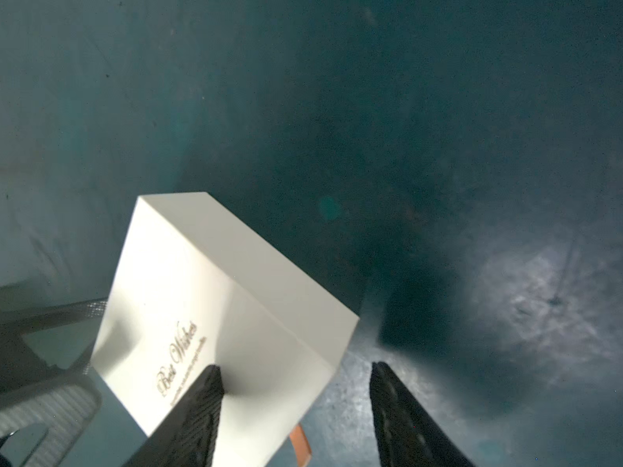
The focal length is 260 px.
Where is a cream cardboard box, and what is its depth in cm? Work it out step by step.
Location: (211, 299)
Edge pixels: (117, 268), (304, 412)
Size in pixels = √((304 − 117)² + (412 − 268)²) = 236 px
Actual size ≈ 9.5 cm
Distance = focal length × actual size ÷ size in pixels = 260 × 9.5 ÷ 236 = 10.5 cm
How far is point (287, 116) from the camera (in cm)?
11.5
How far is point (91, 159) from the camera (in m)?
0.175
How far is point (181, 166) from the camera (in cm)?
14.4
